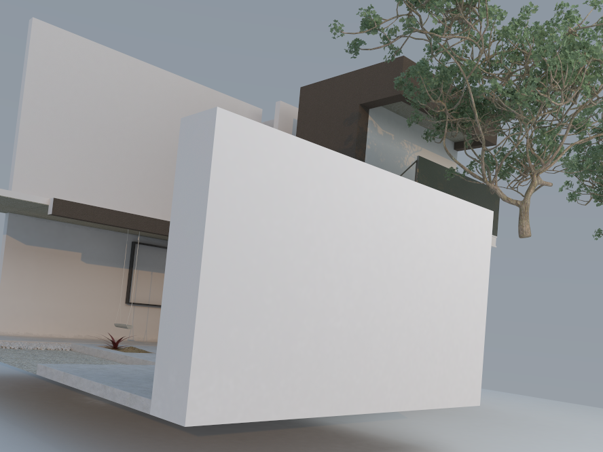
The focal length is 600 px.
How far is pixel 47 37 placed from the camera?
11.4 metres

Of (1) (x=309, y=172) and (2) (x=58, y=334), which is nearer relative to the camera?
(1) (x=309, y=172)

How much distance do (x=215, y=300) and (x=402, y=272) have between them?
2.34m

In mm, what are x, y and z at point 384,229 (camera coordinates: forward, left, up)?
(5897, -812, -32)

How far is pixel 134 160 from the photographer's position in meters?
12.5

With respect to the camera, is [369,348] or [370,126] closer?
[369,348]

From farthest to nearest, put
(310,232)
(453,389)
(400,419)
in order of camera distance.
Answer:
(400,419) → (453,389) → (310,232)

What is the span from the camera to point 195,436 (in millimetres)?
6781

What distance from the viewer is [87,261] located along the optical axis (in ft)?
38.1

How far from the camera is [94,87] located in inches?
470

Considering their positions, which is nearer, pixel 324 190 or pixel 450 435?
pixel 324 190

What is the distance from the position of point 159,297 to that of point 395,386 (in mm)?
7827

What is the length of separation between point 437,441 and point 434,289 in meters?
2.68

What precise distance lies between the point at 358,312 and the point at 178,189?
2.03 meters

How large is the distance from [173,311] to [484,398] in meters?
11.3

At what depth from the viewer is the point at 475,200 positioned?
1282 cm

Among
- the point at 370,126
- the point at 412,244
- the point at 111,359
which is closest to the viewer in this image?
the point at 412,244

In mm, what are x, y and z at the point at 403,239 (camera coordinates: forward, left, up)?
(6110, -1035, -143)

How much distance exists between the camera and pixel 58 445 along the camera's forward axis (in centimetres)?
578

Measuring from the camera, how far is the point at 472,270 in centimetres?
704

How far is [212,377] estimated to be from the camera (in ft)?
14.3

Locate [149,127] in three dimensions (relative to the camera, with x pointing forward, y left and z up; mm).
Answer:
(12756, 3206, 2054)

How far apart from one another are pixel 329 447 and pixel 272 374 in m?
2.58
